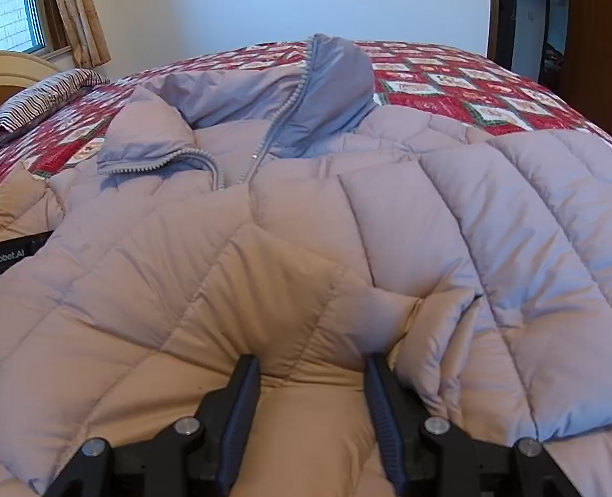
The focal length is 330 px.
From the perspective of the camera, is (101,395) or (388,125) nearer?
(101,395)

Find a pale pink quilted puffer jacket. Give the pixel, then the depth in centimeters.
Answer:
(297, 219), 14.0 centimeters

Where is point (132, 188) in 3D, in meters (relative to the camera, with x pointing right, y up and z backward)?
(-0.121, 0.044, -0.201)

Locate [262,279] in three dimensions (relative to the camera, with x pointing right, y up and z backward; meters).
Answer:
(-0.016, -0.011, -0.118)

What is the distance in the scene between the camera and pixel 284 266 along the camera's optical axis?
0.118 metres

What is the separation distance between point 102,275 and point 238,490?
0.106 meters

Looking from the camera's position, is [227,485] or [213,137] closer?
[227,485]

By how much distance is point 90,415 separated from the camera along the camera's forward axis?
81 millimetres

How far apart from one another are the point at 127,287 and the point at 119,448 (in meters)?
0.071

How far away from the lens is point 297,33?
1713mm

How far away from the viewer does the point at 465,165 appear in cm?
15.1

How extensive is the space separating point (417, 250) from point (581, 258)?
0.072 m

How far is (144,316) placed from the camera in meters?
0.112

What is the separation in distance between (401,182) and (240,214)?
0.080 meters

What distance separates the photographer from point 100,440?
0.060 m

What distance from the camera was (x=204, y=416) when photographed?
7.7 centimetres

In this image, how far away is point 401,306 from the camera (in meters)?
0.107

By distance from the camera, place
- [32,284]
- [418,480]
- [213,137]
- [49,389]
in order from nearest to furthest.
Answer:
[418,480]
[49,389]
[32,284]
[213,137]
